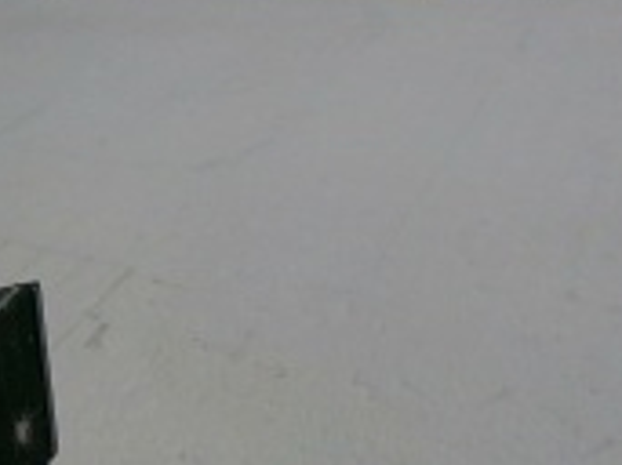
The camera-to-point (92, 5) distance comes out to 508 millimetres.
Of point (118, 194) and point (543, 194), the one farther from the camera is point (118, 194).
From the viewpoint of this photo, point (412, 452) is 178 millimetres away.
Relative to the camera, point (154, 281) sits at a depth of 248 millimetres.
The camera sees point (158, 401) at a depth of 202 millimetres.
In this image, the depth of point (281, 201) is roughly 275 millimetres.
